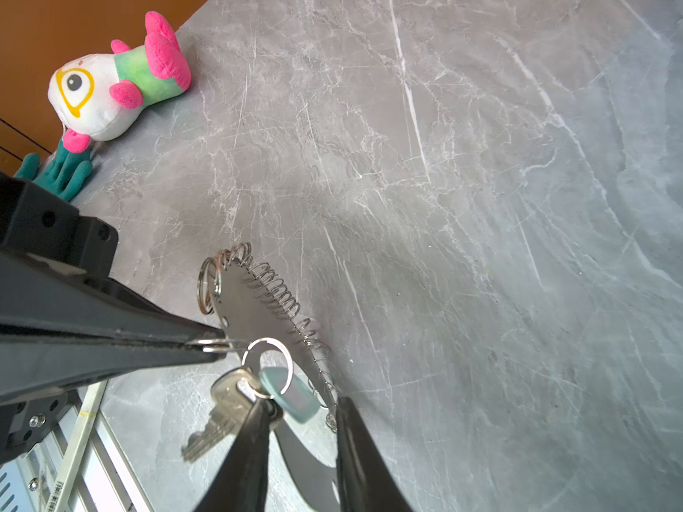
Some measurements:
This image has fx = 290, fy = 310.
Query: Tell me the sideways distance I'd have to cover to line up with the toy near [103, 88].
(a) 25.9 cm to the right
(b) 25.9 cm to the left
Result: (b)
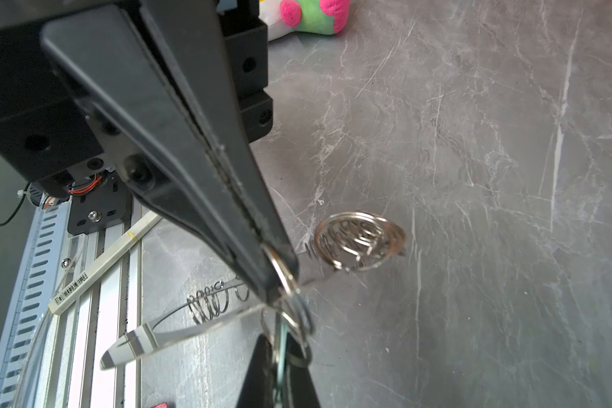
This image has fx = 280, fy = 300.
Query: Tell me the sideways distance I'd have to cover to line up with the toy near [302, 5].
(a) 3.1 cm to the right
(b) 3.1 cm to the left
Result: (a)
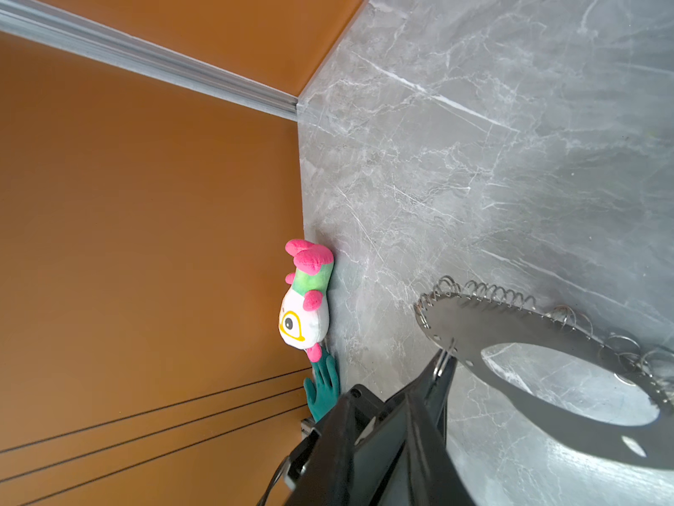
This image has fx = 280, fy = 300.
Query: Tell me the sideways distance I'd have to cover to line up with the toy near [305, 308].
(a) 13.0 cm to the left
(b) 13.0 cm to the right
Result: (a)
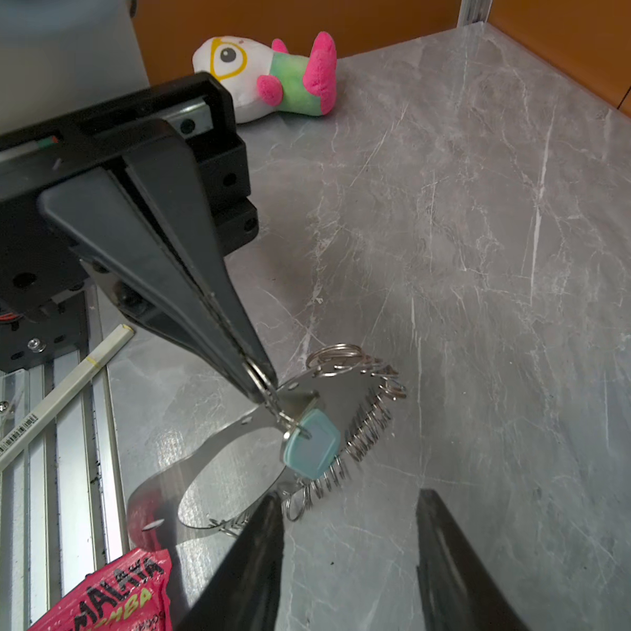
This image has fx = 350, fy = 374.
Query: Tell me the sideways distance I'd have to cover to line up with the pink packet.
(a) 14.7 cm to the right
(b) 14.7 cm to the left
Result: (b)
